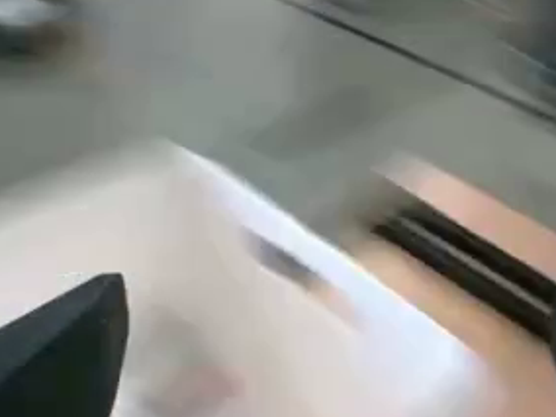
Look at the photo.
**Estimate how far from the lens point <374, 331> is. Answer in centimeters. No need to be exact. Don't use digits.**
Forty-one centimetres

**please estimate depth for point <535, 231>
Answer in centimeters. No need to be exact. Don't use digits.**
Seventy-nine centimetres

**I wonder if point <402, 65> is further away from the camera than point <120, 231>. (yes/no)**
Yes

**Need depth of point <112, 380> from the camera. Answer in centimeters. No need to be exact. Don't use digits.**
Ten centimetres

**In this photo, does point <443, 235> lie less than 200 centimetres from the point the shot was taken from? (yes/no)**
Yes

**Compute the depth of point <114, 2> in camera coordinates. Answer in centimeters. No need to be exact. Don't use digits.**
Three hundred sixty-six centimetres

